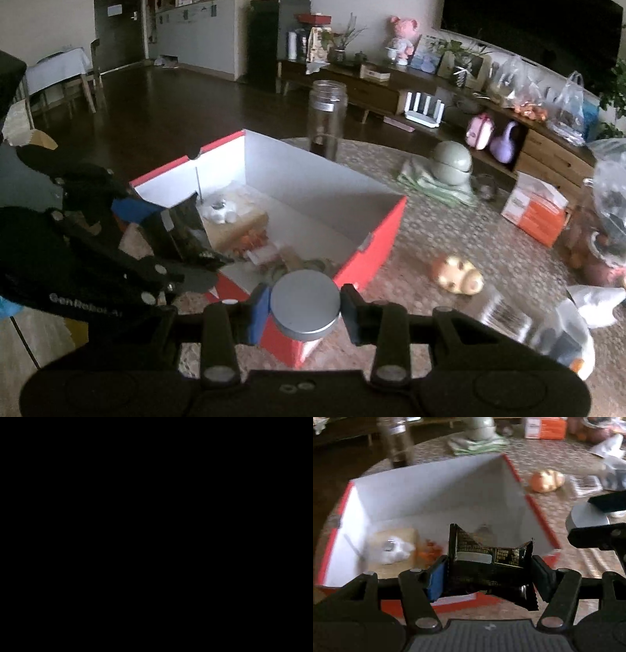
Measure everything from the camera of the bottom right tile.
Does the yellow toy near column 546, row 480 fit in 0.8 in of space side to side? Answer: no
